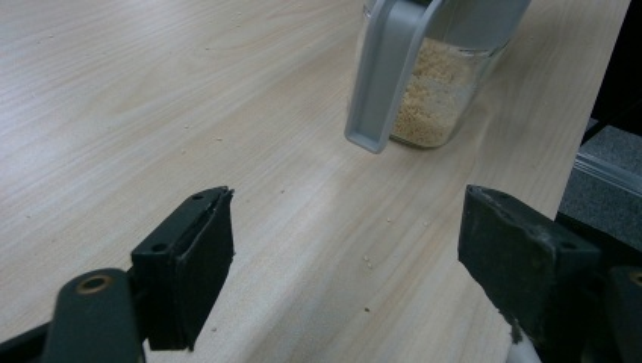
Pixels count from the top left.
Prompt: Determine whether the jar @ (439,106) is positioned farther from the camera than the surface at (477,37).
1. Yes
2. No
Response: 1

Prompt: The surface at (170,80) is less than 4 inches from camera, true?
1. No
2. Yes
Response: 1

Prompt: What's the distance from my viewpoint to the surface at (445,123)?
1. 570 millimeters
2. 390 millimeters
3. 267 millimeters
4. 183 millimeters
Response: 4

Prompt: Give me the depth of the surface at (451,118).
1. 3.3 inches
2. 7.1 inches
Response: 2

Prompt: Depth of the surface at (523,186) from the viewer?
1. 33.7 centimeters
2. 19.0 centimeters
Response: 2

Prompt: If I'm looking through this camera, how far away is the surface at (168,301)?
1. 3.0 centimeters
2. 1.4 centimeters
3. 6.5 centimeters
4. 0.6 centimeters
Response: 3

